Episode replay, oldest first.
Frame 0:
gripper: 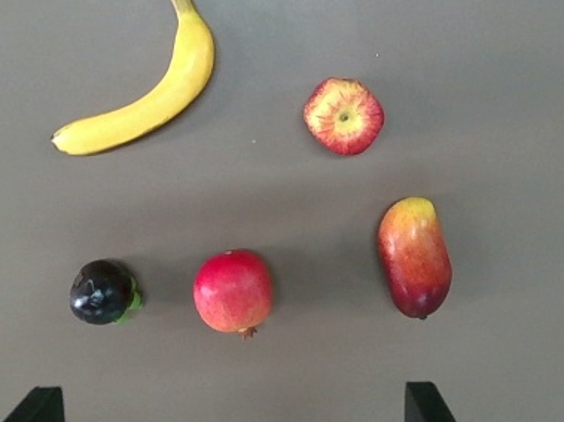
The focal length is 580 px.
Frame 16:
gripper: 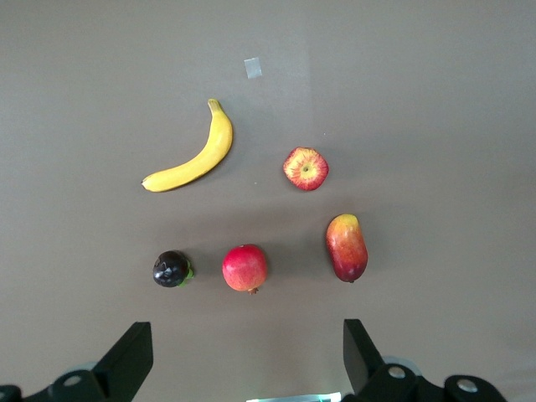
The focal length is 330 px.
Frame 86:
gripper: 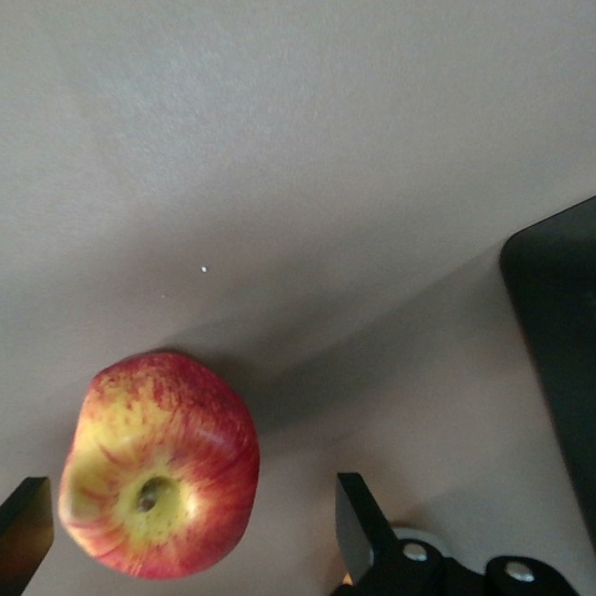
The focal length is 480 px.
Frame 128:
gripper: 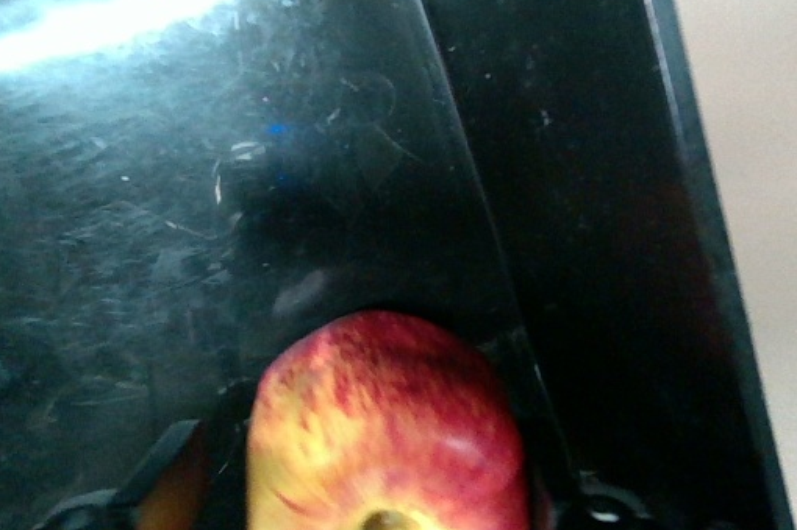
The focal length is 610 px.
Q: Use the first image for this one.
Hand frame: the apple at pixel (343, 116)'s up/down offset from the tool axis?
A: up by 9 centimetres
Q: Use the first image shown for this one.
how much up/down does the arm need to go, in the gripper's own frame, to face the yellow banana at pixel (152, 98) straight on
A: up by 10 centimetres
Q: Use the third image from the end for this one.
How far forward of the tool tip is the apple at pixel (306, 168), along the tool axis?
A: about 35 centimetres
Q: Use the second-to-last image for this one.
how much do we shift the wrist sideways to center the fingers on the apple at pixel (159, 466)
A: left by 1 centimetre
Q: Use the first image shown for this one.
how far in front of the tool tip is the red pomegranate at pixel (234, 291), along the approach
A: about 37 centimetres
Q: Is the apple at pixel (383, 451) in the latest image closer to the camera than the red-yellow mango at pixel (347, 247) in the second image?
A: yes
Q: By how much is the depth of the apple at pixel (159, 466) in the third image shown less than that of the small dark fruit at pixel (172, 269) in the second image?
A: 40 centimetres
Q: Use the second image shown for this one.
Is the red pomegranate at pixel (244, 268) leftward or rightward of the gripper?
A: left
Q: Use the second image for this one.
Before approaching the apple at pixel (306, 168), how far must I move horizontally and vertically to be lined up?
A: right by 6 centimetres / up by 9 centimetres
